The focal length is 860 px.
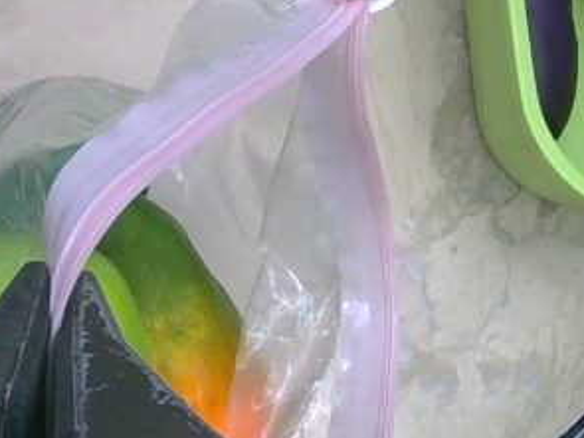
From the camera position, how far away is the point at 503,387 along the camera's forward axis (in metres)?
0.491

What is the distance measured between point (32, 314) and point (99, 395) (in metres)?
0.029

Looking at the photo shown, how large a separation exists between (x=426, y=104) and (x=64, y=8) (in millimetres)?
207

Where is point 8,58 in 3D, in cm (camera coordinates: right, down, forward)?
(-14.6, -8.3, 42.2)

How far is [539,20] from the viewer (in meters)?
0.473

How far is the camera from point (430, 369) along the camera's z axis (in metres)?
0.478

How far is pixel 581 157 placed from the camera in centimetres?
51.7

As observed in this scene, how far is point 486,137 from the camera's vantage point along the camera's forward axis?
0.484 metres

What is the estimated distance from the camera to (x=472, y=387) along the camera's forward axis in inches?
19.08

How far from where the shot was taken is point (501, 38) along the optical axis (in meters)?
0.439

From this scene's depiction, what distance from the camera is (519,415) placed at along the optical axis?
0.491m

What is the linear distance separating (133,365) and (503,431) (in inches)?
16.50

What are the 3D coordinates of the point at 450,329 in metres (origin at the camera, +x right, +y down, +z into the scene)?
(0.079, 0.057, 0.485)

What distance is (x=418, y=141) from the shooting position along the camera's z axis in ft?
1.618

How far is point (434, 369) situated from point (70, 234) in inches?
14.29

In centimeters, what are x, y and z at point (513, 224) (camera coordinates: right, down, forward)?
(11.7, 0.2, 50.5)
